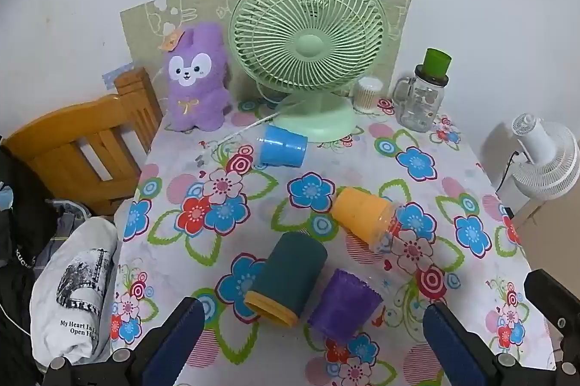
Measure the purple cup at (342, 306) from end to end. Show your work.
True size ≈ 7.3 cm
Edge pixels: (322, 334), (362, 281)
Size in the image = sqrt((362 - 322)^2 + (334 - 281)^2) = 66 px
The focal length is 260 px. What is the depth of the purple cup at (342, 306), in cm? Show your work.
Depth = focal length * true size / size in the image = 260 * 7.3 / 66 = 28.8 cm
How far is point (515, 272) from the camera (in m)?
0.363
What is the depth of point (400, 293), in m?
0.343
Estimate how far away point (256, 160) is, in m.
0.458
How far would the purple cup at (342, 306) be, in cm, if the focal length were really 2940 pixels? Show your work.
Depth = focal length * true size / size in the image = 2940 * 7.3 / 66 = 325.2 cm
